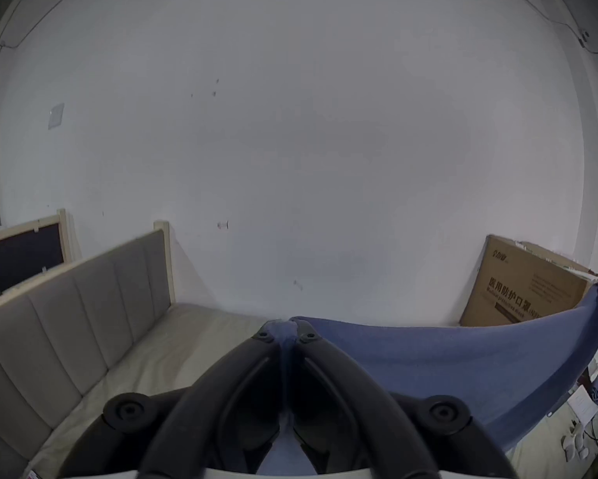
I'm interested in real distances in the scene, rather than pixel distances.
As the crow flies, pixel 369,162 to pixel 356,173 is 3 inches.
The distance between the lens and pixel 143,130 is 30 inches.
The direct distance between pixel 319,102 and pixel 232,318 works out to 38 inches.
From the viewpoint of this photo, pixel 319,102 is 29 inches away.
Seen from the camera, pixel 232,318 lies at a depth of 35 inches.
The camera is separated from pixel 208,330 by 31 inches.
